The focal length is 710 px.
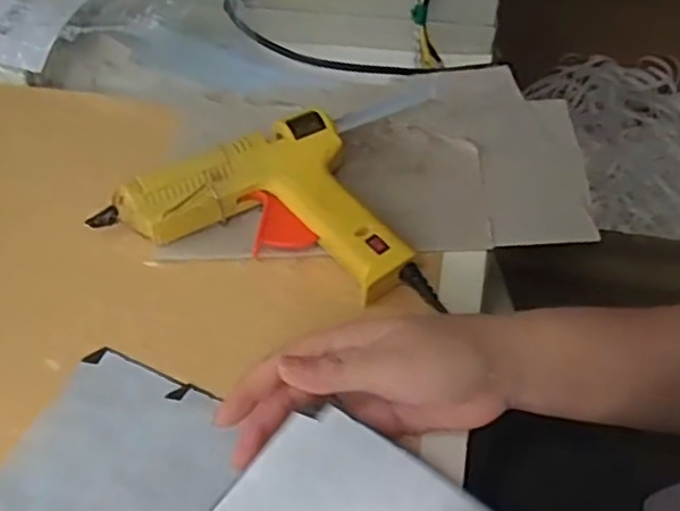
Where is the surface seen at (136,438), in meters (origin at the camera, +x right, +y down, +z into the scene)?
(-0.118, 0.106, 0.406)

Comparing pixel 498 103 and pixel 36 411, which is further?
pixel 498 103

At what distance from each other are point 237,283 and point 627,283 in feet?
1.246

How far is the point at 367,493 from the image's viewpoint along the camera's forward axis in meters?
0.357

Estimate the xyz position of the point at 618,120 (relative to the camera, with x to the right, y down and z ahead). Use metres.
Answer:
(0.529, -0.256, 1.357)

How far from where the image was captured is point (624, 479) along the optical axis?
0.475m

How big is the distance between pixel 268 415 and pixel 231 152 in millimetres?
201

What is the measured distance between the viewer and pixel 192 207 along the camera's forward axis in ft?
1.555

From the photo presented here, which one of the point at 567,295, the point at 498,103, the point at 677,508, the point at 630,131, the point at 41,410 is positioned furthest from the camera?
the point at 630,131

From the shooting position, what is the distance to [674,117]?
4.473 ft

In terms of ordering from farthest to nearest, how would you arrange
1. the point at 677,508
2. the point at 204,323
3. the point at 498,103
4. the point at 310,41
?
the point at 310,41 > the point at 498,103 > the point at 204,323 > the point at 677,508

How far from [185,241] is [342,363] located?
0.629 feet

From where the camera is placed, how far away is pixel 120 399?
42.4cm

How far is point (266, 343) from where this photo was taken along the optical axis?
1.492 ft

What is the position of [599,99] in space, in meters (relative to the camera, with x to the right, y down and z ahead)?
(0.499, -0.300, 1.368)

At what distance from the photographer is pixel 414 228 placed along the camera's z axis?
1.696 ft

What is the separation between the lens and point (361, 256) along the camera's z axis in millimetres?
457

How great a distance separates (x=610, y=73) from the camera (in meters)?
1.363

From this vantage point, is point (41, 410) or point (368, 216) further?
point (368, 216)

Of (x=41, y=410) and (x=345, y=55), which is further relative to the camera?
(x=345, y=55)

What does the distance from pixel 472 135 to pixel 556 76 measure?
932 millimetres

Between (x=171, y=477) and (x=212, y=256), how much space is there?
0.157m

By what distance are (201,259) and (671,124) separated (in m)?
1.163
